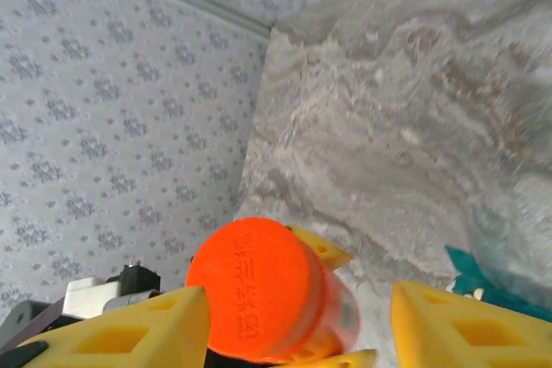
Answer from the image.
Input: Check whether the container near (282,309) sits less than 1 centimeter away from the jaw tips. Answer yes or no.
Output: no
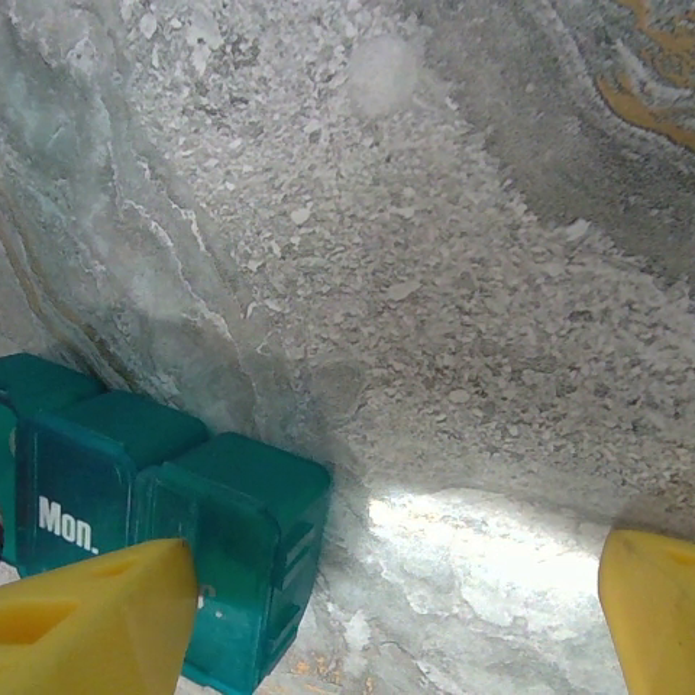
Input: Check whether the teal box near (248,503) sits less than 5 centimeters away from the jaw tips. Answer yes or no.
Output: yes
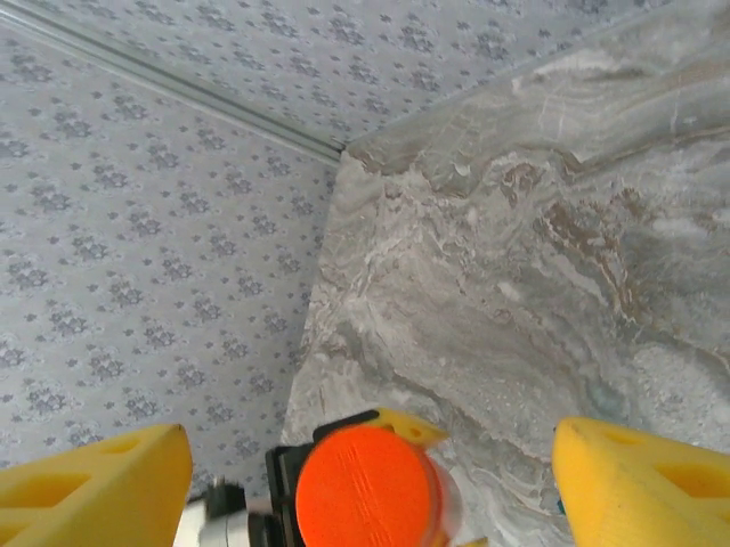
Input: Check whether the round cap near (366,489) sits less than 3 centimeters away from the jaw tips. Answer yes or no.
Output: no
